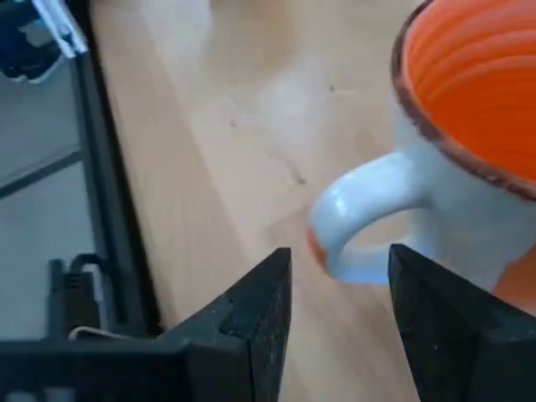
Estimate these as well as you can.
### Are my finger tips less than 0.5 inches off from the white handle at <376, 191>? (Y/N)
N

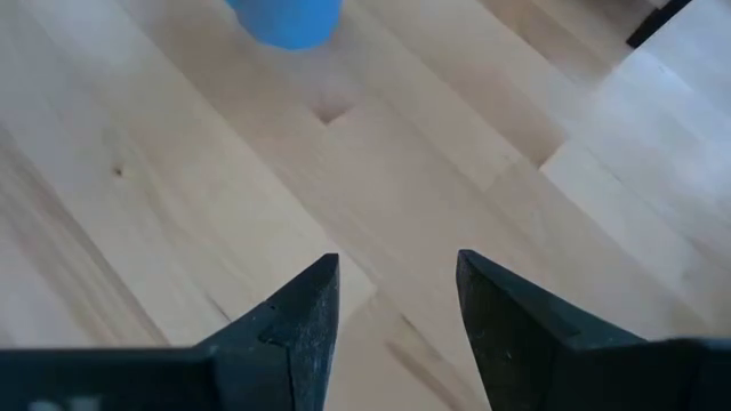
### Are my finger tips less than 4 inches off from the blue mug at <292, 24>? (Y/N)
N

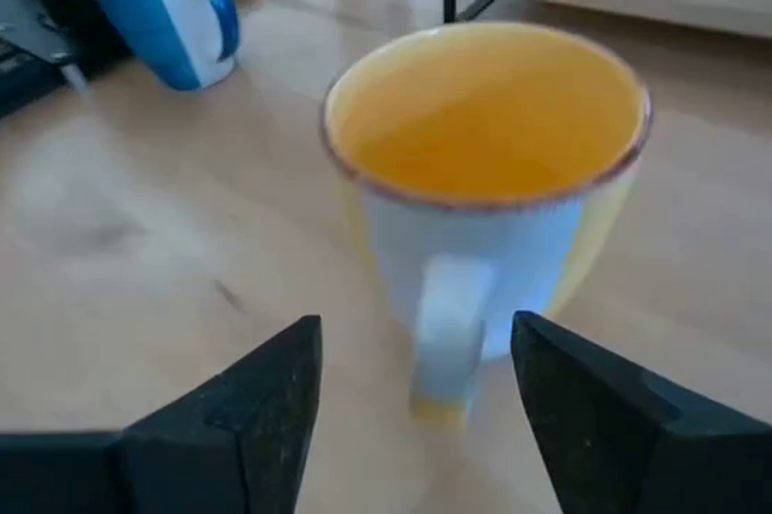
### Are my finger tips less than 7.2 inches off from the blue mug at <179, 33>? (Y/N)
N

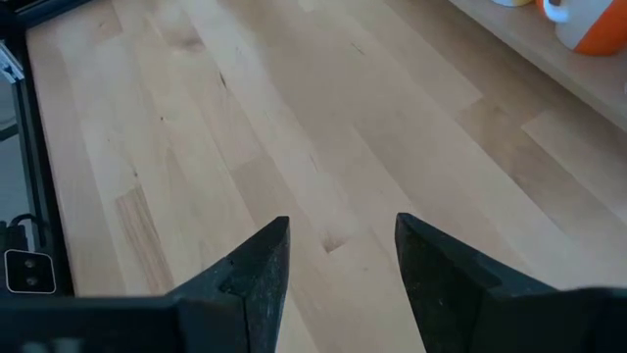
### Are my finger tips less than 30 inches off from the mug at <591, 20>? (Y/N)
Y

